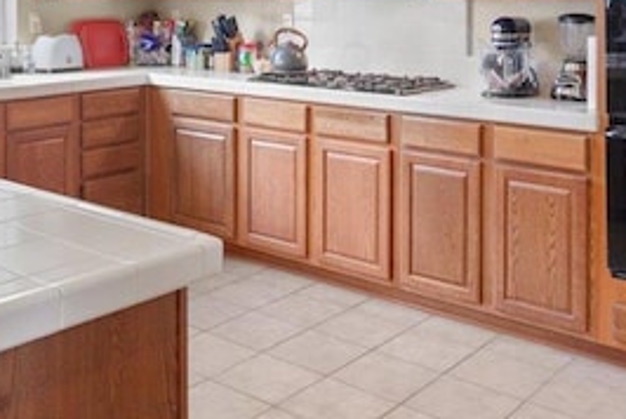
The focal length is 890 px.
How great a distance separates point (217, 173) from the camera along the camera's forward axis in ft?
15.0

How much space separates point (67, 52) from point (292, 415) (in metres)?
2.63

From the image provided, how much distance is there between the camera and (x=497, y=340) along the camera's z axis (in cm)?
374

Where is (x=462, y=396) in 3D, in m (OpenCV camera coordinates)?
(0.50, 0.62, 3.20)

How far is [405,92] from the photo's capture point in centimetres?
392

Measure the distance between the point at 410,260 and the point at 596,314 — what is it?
81 cm

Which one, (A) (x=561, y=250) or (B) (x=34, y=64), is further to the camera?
(B) (x=34, y=64)

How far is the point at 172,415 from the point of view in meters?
1.49

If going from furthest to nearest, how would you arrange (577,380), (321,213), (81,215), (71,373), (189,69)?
(189,69) > (321,213) > (577,380) > (81,215) > (71,373)

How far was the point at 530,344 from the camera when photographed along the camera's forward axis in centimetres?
369

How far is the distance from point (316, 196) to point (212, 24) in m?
1.53

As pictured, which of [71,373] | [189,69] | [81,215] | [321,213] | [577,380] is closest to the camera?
[71,373]

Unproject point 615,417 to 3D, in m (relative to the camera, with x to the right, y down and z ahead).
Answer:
(0.97, 0.66, 3.10)

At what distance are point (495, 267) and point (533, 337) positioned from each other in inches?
12.3

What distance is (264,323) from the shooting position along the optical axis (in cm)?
379

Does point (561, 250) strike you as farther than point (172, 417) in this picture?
Yes

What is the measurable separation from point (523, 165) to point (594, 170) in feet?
0.89

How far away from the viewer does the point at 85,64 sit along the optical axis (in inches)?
199

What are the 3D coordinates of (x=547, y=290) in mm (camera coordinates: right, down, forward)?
(884, 296, 3568)

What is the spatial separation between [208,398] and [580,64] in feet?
6.66

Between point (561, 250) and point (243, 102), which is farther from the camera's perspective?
point (243, 102)

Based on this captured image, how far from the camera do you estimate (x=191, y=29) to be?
5.28m

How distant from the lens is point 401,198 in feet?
12.9
